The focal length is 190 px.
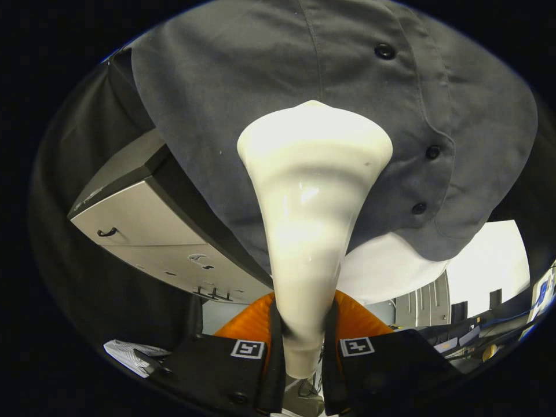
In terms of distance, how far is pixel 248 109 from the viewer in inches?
4.85

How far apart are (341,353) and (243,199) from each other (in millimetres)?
156

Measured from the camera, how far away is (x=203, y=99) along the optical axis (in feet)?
0.373

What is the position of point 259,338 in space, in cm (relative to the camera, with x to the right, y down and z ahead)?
(-1.2, 7.5, 7.4)

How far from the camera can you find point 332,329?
0.251ft

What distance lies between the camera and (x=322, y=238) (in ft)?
0.327

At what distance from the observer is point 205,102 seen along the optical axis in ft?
0.380

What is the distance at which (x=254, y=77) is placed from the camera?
104 millimetres

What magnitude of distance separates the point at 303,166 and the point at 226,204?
0.098 metres

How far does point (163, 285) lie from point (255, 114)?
4.371 feet

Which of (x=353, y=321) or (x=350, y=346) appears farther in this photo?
(x=353, y=321)

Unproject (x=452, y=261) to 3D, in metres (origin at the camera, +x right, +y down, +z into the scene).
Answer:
(0.540, 0.189, 0.384)

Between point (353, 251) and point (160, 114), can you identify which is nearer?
point (160, 114)

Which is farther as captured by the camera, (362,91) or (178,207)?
(178,207)

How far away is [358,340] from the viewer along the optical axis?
59mm

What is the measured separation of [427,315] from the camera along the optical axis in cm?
42.2

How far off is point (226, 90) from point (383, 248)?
0.266m

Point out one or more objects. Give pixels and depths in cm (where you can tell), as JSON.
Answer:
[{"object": "square marker", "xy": [248, 348], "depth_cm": 6.0}, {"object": "bright white panel", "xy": [484, 260]}, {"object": "cream-white garment steamer", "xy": [313, 197], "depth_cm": 10.0}, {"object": "dark grey shirt", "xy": [252, 98], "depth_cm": 11.7}, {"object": "grey cabinet", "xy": [153, 231], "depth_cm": 26.5}]
